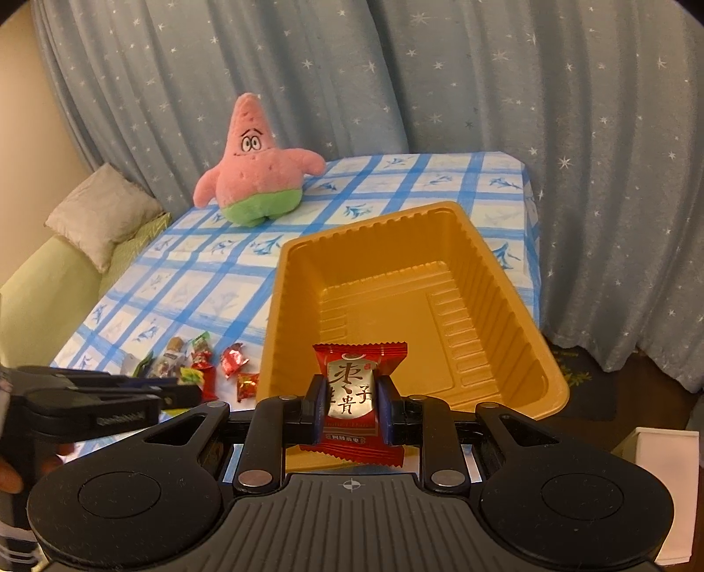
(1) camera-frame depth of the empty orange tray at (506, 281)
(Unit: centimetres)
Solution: 25.3 centimetres
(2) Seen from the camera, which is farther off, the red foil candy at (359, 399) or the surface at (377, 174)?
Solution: the surface at (377, 174)
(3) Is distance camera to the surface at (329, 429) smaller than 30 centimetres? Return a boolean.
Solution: true
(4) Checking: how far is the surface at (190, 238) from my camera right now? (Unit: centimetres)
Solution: 66.8 centimetres
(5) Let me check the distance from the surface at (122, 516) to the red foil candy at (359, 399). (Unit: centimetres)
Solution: 10.0 centimetres
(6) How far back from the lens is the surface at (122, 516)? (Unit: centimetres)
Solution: 3.8 centimetres
